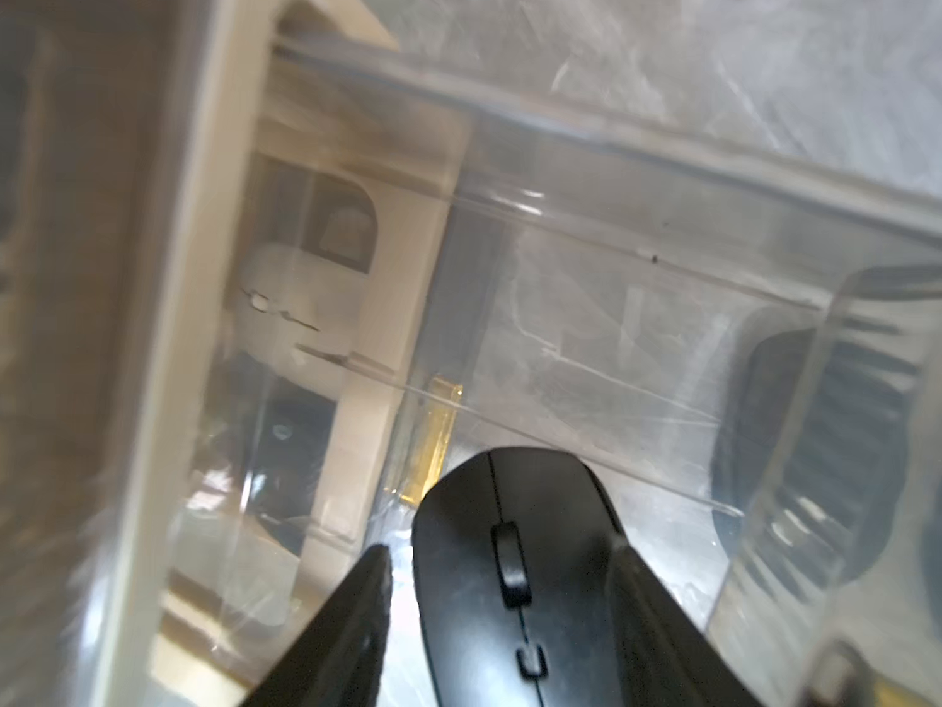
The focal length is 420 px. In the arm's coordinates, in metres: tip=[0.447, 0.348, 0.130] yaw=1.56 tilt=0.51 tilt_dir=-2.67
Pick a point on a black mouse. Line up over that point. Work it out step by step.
Black mouse: at (577, 621)
Spot straight below the gripper: (559, 434)
Error right in the image ≈ 0.016 m
Error up in the image ≈ -0.015 m
Image right, in the arm's axes = (cos(yaw), sin(yaw)) = (cos(1.56), sin(1.56)) = (0.011, 1.000)
Image up, in the arm's axes = (-sin(yaw), cos(yaw)) = (-1.000, 0.011)
Move = error right × image right + error up × image up = 0.016 × (0.011, 1.000) + (-0.015) × (-1.000, 0.011) = (0.015, 0.016) m
Target = tip + move = (0.447, 0.348) + (0.015, 0.016) = (0.462, 0.364) m
Length of the move = √(0.015² + 0.016²) = 0.022 m
Lined up before the move (within 0.02 m)? 0.022 ≥ 0.02, so no
